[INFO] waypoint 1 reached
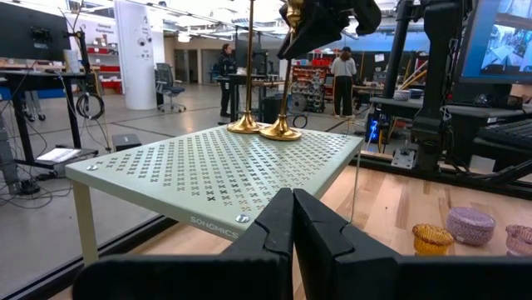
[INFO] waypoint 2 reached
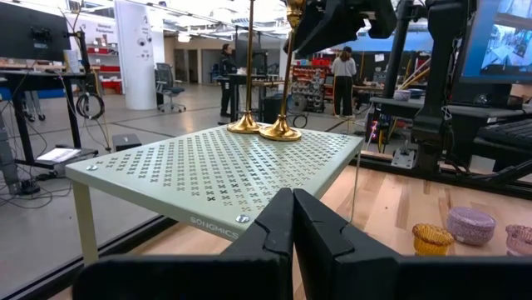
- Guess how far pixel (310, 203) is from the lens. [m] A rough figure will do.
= 0.1
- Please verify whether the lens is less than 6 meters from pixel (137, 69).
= yes
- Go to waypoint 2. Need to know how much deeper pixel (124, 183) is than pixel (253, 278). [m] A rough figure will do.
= 0.2
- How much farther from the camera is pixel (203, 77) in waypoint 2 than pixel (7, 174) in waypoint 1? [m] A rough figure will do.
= 2.7
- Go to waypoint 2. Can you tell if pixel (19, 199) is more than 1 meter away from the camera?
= yes
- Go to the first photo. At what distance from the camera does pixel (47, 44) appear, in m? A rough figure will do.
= 2.1
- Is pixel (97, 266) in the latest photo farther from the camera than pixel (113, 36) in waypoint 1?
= no
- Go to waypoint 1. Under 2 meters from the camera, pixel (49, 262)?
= yes
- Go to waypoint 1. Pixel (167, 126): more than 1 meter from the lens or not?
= yes
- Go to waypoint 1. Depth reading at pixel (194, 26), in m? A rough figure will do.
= 4.6
